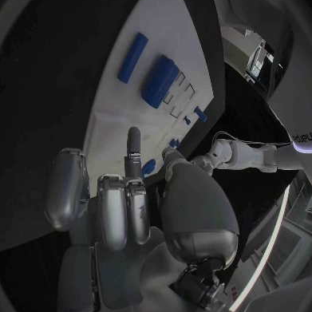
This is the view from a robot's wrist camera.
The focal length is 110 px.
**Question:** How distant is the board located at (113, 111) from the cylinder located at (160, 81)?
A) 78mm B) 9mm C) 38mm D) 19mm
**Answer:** A

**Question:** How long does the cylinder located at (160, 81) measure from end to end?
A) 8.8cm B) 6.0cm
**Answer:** B

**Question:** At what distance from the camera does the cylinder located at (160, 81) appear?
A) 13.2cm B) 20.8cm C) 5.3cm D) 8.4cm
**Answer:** A

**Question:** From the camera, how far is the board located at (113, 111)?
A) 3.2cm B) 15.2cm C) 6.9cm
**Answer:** B

